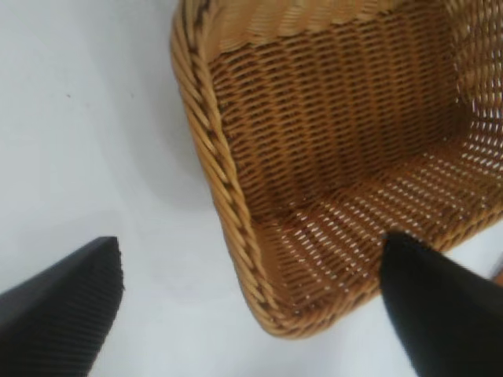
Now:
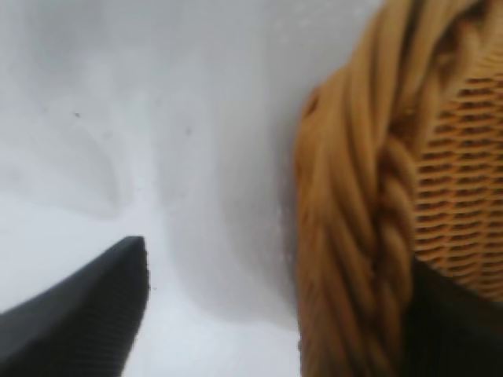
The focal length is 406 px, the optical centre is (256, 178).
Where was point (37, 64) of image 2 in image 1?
[35, 66]
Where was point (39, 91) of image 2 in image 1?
[39, 82]
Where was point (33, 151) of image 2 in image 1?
[42, 117]
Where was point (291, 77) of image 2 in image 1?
hidden
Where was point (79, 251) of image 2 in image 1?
[80, 174]
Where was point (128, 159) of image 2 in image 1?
[97, 115]
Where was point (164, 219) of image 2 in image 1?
[127, 149]
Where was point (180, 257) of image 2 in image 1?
[142, 172]
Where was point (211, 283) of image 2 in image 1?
[165, 187]
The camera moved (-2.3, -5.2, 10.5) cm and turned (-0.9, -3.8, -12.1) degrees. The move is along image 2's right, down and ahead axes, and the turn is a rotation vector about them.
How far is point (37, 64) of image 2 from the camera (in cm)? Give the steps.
Same point in image 1: (35, 66)
Lens distortion: small
Corrected for the turn = (35, 66) rotated by (0.9, 3.8, 12.1) degrees = (95, 23)
Parallax in x = 95 - 37 = 58 px
Pixels from centre = 95 - 256 = -161 px
Depth = (focal length * move right - pixels from centre * move ahead) / parallax = (406 * (-2.3) - (-161) * 10.5) / 58 = (-933.8 - (-1690.5)) / 58 = 756.7 / 58 = 13.0 cm
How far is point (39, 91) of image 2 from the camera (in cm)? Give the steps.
Same point in image 1: (39, 82)
Lens distortion: small
Corrected for the turn = (39, 82) rotated by (0.9, 3.8, 12.1) degrees = (96, 39)
Parallax in x = 96 - 39 = 57 px
Pixels from centre = 96 - 256 = -160 px
Depth = (focal length * move right - pixels from centre * move ahead) / parallax = (406 * (-2.3) - (-160) * 10.5) / 57 = (-933.8 - (-1680)) / 57 = 746.2 / 57 = 13.1 cm
